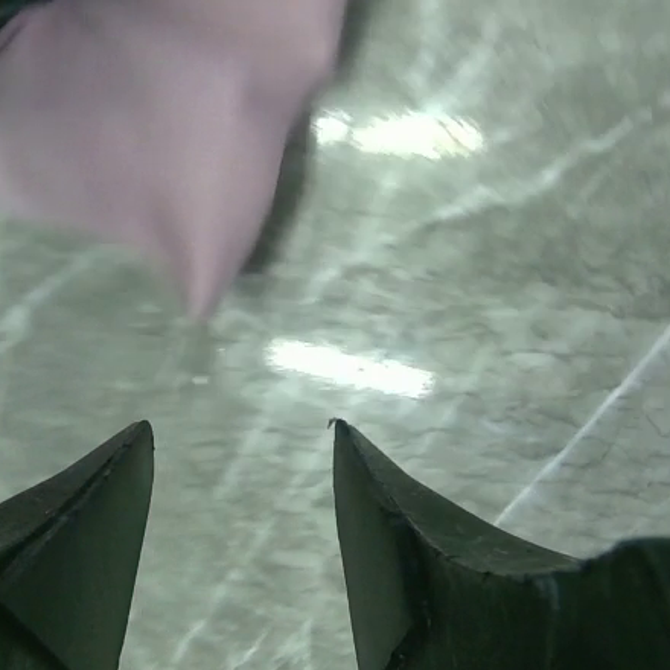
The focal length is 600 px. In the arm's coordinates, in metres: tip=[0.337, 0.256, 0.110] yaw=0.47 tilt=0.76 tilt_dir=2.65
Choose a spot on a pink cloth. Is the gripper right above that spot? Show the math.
Pink cloth: pixel (122, 121)
Going straight down, the gripper lands at: (375, 345)
Gap right in the image ≈ -0.097 m
Gap up in the image ≈ 0.085 m
Image right, in the arm's axes = (cos(yaw), sin(yaw)) = (cos(0.47), sin(0.47)) = (0.892, 0.453)
Image up, in the arm's axes = (-sin(yaw), cos(yaw)) = (-0.453, 0.892)
Move = gap right × image right + gap up × image up = -0.097 × (0.892, 0.453) + 0.085 × (-0.453, 0.892) = (-0.125, 0.032) m
New position = tip + move = (0.337, 0.256) + (-0.125, 0.032) = (0.212, 0.288) m
Length of the move = √((-0.125)² + 0.032²) = 0.129 m
Lined up (within 0.02 m)? 0.129 ≥ 0.02, so no
